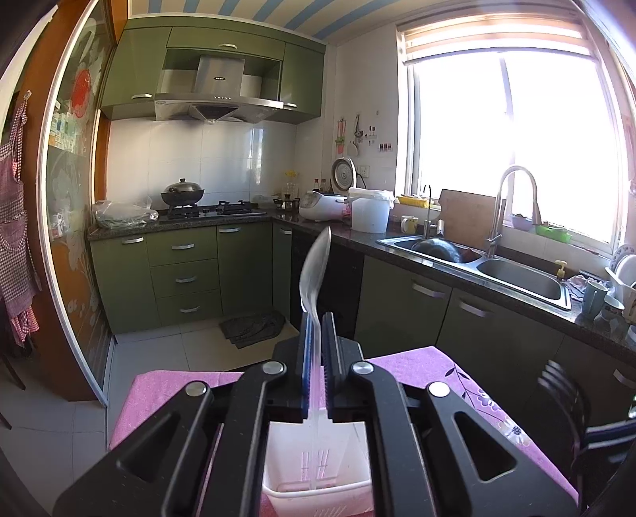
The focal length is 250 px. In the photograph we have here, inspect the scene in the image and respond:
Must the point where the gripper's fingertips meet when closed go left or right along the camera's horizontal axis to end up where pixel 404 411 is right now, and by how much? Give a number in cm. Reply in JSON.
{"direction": "right", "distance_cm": 2.4}

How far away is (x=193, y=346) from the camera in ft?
4.665

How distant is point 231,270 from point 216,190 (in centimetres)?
76.4

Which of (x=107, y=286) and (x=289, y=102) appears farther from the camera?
(x=289, y=102)

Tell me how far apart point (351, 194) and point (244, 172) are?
1.209m

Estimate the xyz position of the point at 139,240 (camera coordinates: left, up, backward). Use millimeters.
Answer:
(1057, 121, -1187)

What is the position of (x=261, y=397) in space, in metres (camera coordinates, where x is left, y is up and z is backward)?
(0.016, -0.040, -0.063)

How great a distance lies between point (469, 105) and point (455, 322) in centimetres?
125.5

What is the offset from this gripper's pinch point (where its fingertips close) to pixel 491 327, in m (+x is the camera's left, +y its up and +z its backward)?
(-0.505, -0.157, -0.420)

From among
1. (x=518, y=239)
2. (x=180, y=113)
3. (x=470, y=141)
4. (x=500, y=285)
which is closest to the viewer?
(x=500, y=285)

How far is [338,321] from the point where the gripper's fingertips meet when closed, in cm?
111.6

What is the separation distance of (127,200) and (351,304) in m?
1.823

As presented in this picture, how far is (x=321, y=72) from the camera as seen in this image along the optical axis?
5.488 feet

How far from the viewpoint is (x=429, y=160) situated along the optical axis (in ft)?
4.436

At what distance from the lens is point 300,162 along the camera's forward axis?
2.125 m

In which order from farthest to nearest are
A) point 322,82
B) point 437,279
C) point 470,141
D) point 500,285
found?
point 322,82
point 470,141
point 437,279
point 500,285

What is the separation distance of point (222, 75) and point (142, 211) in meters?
1.148

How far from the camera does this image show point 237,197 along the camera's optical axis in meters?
2.016

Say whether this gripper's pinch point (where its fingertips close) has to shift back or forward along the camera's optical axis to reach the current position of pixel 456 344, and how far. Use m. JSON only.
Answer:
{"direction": "forward", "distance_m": 0.527}

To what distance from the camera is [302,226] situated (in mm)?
1346

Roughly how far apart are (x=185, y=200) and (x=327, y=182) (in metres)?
1.085

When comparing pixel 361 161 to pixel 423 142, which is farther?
pixel 361 161

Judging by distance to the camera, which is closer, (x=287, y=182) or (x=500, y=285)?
(x=500, y=285)

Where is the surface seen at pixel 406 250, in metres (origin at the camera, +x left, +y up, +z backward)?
(-0.343, 0.039, -0.882)

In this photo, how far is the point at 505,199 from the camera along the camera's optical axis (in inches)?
35.26

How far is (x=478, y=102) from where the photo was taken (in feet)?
3.137

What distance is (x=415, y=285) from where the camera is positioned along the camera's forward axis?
2.515 feet
